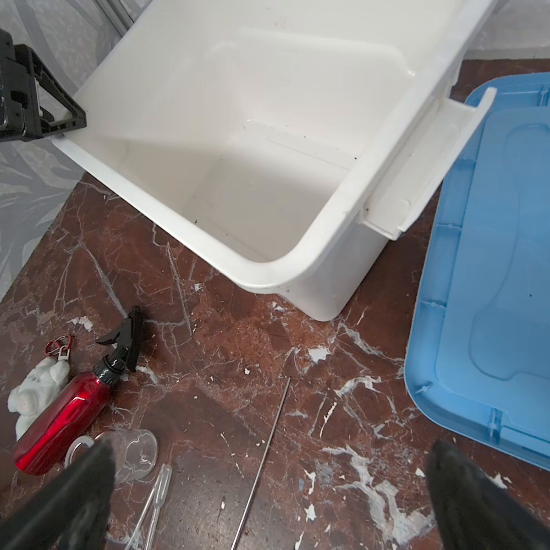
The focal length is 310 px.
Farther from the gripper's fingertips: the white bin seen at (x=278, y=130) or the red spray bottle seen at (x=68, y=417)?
the white bin
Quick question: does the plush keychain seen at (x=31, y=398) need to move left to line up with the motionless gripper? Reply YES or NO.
NO
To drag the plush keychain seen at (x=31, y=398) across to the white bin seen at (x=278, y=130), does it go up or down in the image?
up
